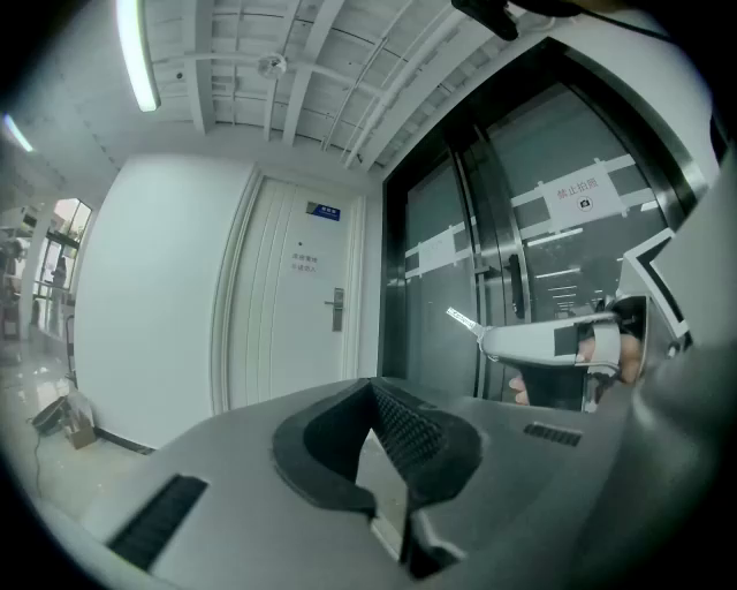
Is the camera closer to the surface at [351, 194] than to the surface at [248, 308]? No
distance camera the surface at [396, 274] About 1.51 metres
Measure how far the lock plate located at [336, 308] and the white door located at [293, 310] are from each other. About 0.33 metres
